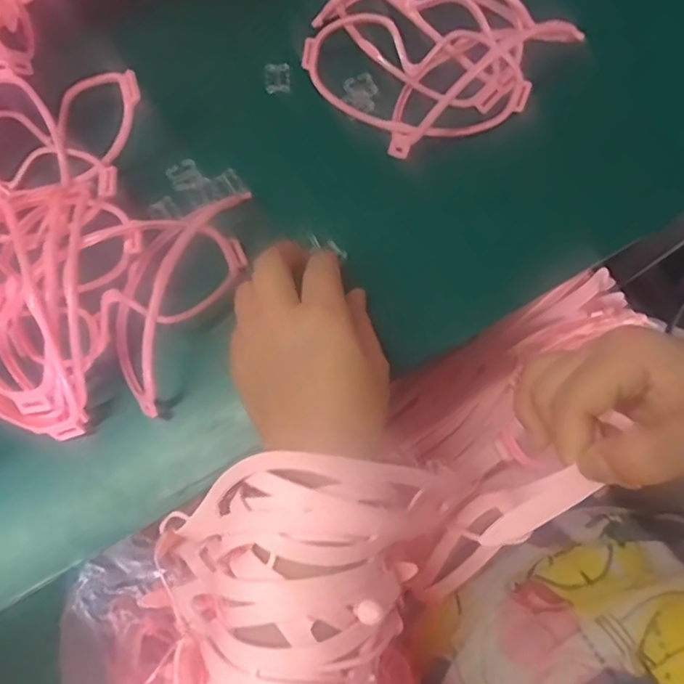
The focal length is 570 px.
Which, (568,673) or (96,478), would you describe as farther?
(96,478)

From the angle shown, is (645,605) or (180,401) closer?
(645,605)

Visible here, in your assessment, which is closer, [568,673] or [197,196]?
[568,673]

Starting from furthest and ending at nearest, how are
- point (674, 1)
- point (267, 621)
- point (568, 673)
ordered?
point (674, 1)
point (568, 673)
point (267, 621)

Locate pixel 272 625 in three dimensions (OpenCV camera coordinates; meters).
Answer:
(-0.030, 0.124, 0.251)

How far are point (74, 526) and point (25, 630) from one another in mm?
904

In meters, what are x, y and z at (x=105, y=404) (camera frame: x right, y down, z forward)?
(-0.141, 0.037, 0.341)

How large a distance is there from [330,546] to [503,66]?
0.297 metres

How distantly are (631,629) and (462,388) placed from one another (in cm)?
23.5

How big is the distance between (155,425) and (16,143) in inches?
8.96

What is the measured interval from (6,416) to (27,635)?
3.048 feet

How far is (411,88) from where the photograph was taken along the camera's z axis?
1.181ft

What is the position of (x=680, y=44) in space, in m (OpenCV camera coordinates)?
(0.342, -0.300, 0.577)

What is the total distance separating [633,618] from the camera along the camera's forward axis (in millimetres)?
279

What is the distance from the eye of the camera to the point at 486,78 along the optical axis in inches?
14.14

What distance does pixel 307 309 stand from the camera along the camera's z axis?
27.8cm

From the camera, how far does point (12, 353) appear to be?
1.042ft

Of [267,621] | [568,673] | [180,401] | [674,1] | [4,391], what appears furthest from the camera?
[674,1]

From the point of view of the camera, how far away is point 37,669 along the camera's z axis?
3.326 ft

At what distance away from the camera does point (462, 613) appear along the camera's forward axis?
0.369 meters

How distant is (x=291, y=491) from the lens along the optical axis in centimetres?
25.6

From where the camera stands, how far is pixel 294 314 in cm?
27.9

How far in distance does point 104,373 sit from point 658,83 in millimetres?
639
